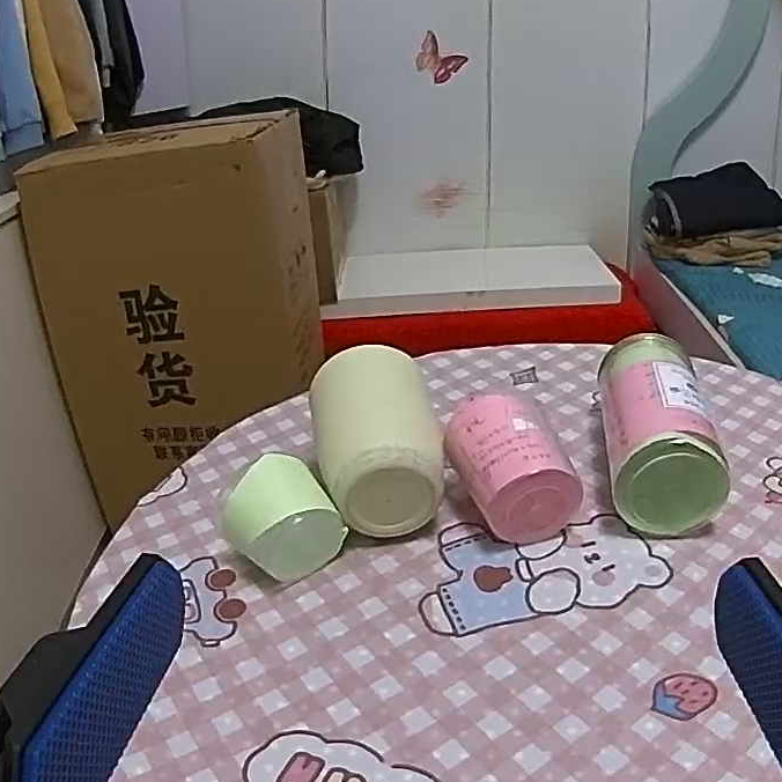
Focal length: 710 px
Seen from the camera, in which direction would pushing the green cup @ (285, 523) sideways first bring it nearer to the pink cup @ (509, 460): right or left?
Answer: Right.
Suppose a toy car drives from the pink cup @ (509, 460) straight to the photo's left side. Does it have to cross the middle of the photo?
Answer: Yes.
